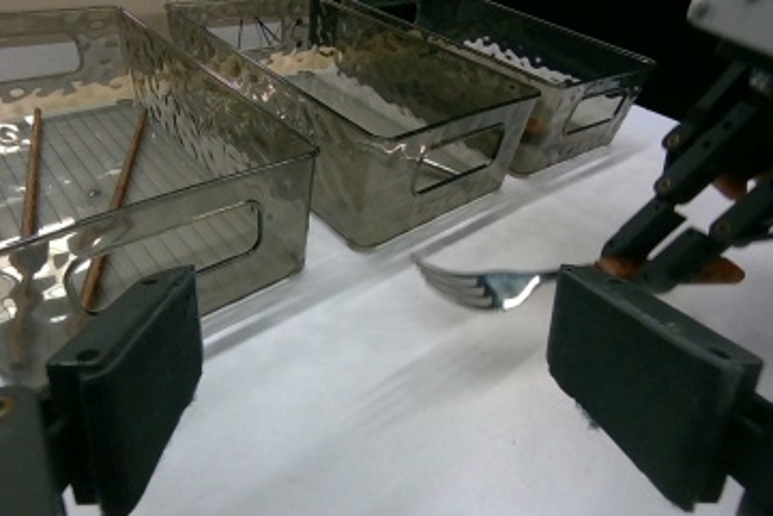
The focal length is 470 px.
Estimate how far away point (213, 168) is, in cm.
31.6
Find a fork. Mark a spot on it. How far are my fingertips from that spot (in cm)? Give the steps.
Where the fingertips would meet: at (378, 289), depth ≈ 11.4 cm
Fork: at (492, 289), depth ≈ 21.4 cm
Ahead = object depth − fingertip depth = 21.4 − 11.4 = 10.0 cm
Right of the fingertips ≈ 6.1 cm
Down from the fingertips ≈ 0.6 cm
Distance = √(ahead² + right² + down²) = √(10.0² + 6.1² + 0.6²) = 11.7 cm
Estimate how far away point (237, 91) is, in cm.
25.6
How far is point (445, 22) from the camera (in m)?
0.560
